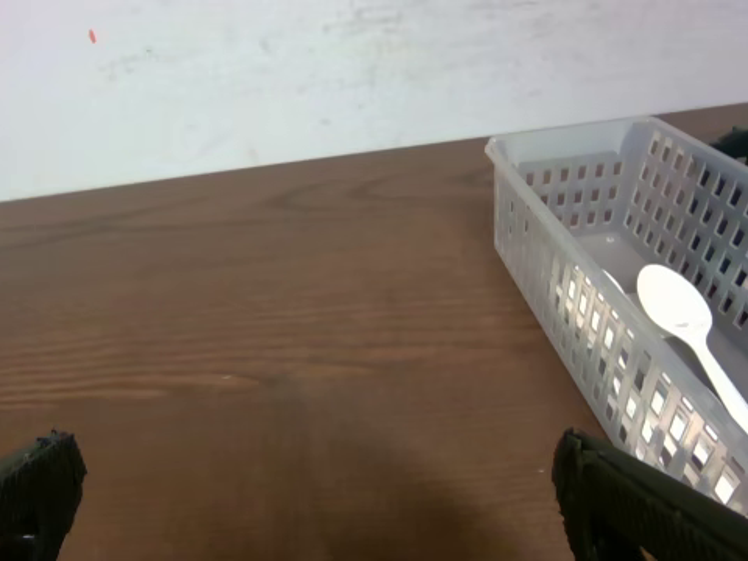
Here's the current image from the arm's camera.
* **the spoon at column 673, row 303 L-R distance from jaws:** right by 0.23 m
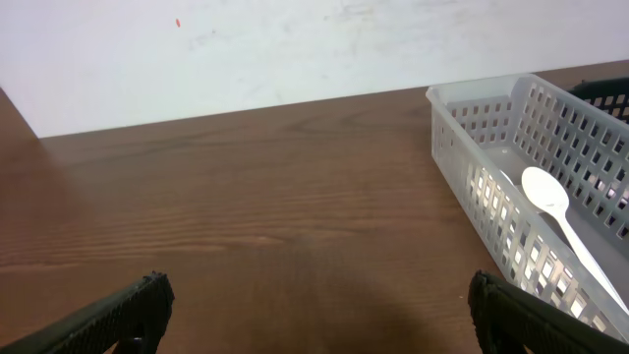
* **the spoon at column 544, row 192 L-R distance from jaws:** right by 0.23 m
